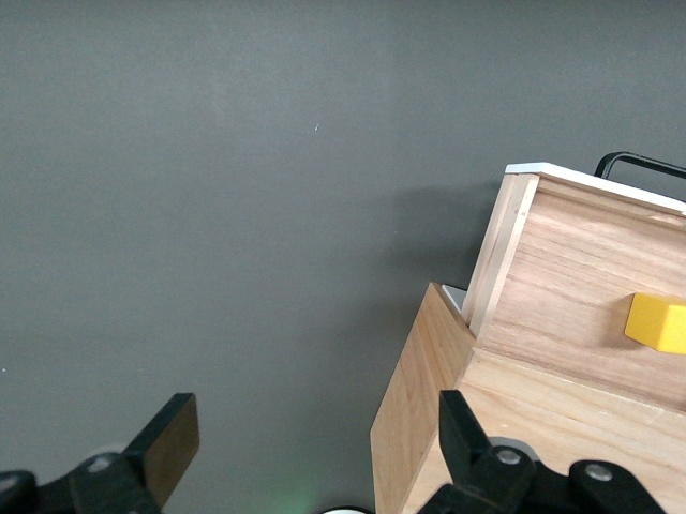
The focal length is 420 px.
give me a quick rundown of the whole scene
A light wooden unit with a white top edge and a black handle sits at the right, with a yellow block on its wood face. The rest of the background is a plain grey surface with a soft shadow beside the unit. Two black gripper fingers poke in from the bottom edge.
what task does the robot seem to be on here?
possibly opening or closing a drawer
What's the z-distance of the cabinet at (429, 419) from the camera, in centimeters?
41.8 centimetres.
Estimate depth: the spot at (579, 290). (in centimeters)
45.5 centimetres.
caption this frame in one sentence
A gripper's two black fingers are in front of a light wooden box-like unit with a yellow block on it, against a plain grey surface.
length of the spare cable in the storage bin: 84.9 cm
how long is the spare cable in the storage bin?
84.9 cm
